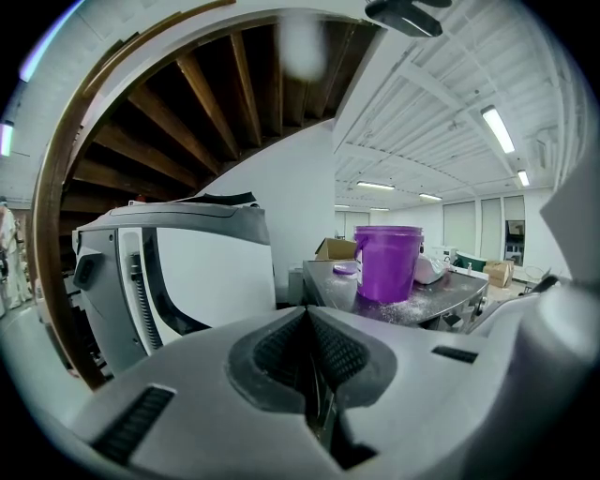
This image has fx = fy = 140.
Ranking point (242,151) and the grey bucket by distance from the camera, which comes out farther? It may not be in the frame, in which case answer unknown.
unknown
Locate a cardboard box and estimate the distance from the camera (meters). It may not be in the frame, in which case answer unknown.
(335,247), 1.18 meters
